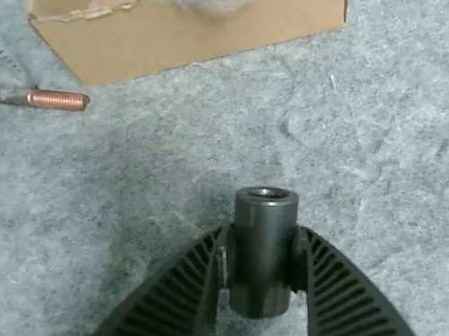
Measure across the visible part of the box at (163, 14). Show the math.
True span ≈ 15.3 cm
Endpoints: (27, 14), (346, 14)
Span in the image = 346 − 27 = 319 px
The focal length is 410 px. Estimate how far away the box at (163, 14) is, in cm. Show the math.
Depth = focal length × true span / span in the image = 410 × 15.3 / 319 = 19.7 cm
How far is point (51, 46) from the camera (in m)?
0.196
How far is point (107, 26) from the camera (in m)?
0.192
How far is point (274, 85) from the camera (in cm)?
21.3
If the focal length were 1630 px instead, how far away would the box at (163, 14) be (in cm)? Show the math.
Depth = focal length × true span / span in the image = 1630 × 15.3 / 319 = 78.2 cm
